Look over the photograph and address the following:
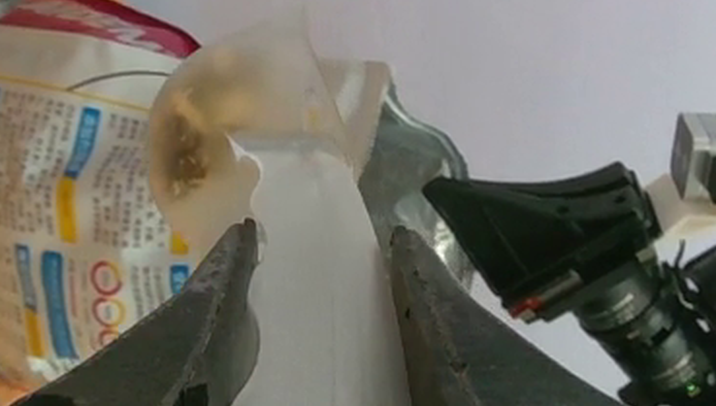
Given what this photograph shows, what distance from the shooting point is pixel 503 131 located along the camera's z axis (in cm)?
85.0

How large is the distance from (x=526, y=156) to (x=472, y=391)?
789mm

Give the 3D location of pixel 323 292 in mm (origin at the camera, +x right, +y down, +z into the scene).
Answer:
(-5, 13, 128)

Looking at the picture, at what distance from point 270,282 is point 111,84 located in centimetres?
31.7

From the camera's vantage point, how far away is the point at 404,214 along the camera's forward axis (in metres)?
0.517

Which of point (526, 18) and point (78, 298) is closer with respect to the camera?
point (78, 298)

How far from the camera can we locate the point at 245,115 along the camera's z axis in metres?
0.173

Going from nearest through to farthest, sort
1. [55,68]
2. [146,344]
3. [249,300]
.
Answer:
[146,344] → [249,300] → [55,68]

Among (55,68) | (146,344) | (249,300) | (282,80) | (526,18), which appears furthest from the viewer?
(526,18)

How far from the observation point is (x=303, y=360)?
0.116 metres

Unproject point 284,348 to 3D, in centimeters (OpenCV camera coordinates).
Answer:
(-1.0, 2.0, 11.8)

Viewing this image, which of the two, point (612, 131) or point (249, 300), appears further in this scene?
point (612, 131)

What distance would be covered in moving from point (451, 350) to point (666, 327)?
46.3 cm

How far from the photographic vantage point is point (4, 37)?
0.441 metres

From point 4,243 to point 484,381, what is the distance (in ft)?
1.308

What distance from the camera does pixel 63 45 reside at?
0.422 meters

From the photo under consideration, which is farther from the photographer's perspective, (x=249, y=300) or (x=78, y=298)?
(x=78, y=298)

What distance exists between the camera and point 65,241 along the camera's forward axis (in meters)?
0.418

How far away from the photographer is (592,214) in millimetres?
483

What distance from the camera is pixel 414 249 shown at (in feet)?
0.433

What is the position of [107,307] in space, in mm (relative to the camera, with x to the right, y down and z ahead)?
(-125, 52, 418)

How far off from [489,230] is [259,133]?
0.354m

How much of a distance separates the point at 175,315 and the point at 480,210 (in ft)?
1.358
